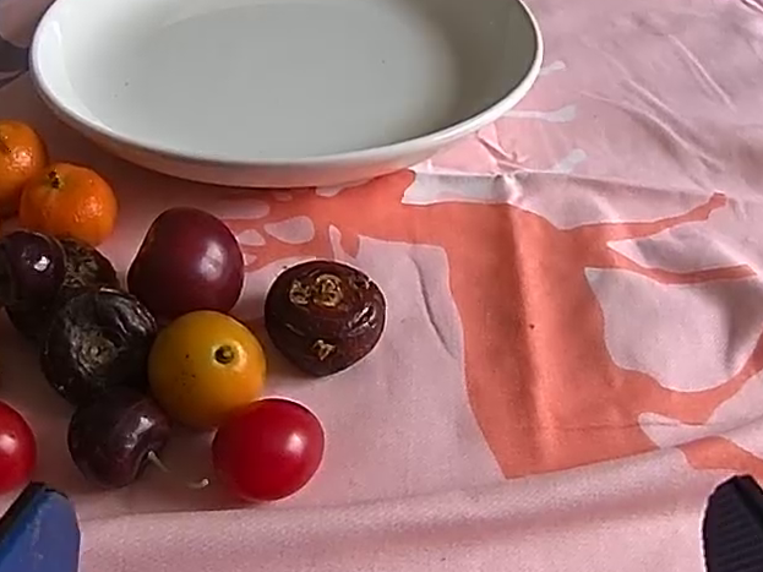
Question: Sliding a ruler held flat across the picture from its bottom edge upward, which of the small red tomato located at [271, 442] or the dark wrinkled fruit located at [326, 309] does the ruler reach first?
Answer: the small red tomato

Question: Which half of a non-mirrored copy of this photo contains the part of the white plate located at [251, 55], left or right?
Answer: left

